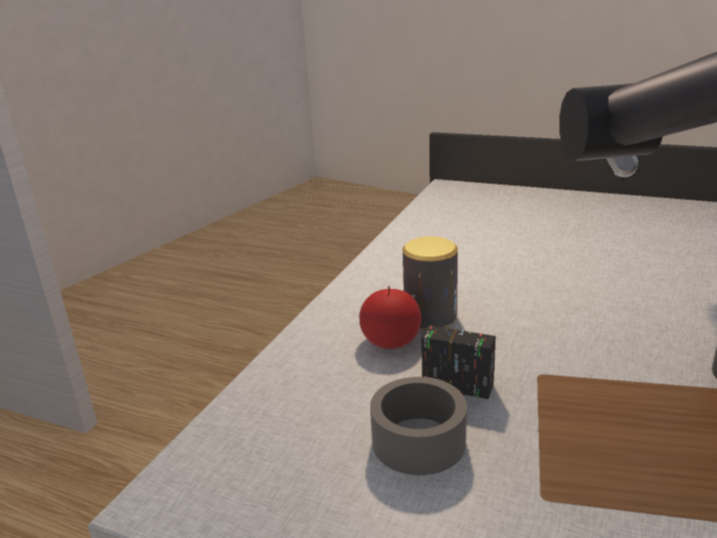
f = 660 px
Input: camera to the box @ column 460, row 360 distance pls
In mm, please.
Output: 741
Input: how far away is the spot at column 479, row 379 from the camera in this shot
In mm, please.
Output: 742
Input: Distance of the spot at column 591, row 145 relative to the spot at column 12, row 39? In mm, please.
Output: 2495
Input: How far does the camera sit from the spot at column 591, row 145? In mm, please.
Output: 649
